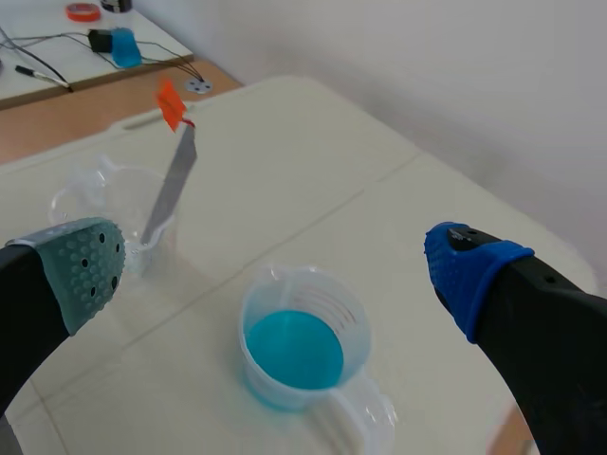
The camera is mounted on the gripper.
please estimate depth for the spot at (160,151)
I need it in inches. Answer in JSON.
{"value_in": 18}
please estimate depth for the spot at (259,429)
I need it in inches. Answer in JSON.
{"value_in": 11}
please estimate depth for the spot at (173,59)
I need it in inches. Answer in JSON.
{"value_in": 39}
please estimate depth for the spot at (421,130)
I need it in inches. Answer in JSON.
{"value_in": 27}
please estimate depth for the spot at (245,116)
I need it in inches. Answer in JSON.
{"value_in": 21}
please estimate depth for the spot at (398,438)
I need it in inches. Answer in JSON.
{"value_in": 11}
